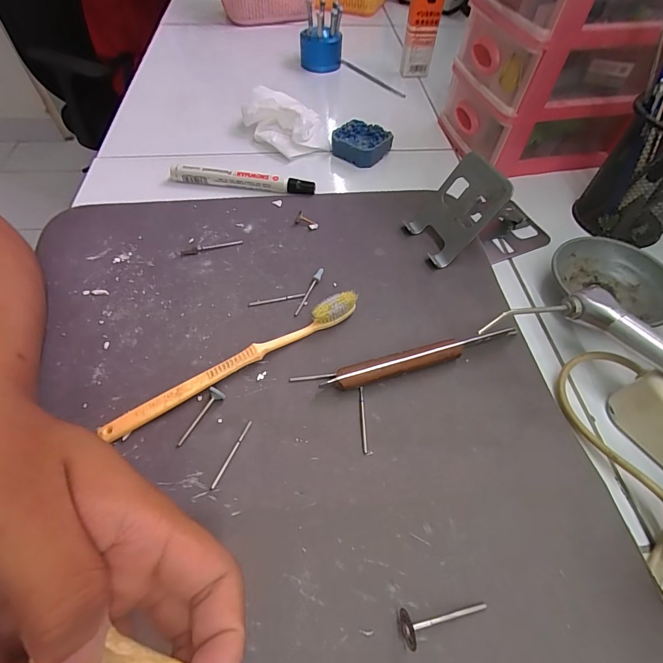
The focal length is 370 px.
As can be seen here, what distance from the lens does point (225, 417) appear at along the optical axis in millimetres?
233

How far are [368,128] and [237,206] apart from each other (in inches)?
7.04

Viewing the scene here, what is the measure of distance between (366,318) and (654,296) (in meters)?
0.220

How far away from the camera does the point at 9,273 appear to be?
0.718ft

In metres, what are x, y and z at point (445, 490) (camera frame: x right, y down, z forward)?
(0.065, 0.091, 0.209)

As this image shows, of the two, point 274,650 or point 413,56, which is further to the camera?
point 413,56

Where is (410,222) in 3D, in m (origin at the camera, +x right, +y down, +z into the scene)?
(0.073, -0.101, 0.339)

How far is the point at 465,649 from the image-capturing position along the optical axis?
17.3 centimetres

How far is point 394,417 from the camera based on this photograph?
0.238 metres

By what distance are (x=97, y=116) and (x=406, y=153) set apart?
981 millimetres

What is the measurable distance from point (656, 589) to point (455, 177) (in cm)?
29.1

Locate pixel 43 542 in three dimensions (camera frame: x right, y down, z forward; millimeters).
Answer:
(-83, 61, 105)

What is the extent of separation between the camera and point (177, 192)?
0.360m

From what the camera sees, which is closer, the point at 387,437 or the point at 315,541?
the point at 315,541

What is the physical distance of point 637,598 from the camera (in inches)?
7.08

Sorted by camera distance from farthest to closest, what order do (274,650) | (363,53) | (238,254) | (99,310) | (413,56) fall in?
(363,53) > (413,56) > (238,254) > (99,310) > (274,650)

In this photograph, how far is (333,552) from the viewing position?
19.3cm

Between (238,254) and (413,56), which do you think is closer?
(238,254)

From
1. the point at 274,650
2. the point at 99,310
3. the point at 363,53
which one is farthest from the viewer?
the point at 363,53

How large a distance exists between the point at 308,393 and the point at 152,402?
0.098 m

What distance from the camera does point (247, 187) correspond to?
1.191 ft

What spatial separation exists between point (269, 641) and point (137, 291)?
24.7 centimetres

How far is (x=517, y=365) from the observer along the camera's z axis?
0.262m
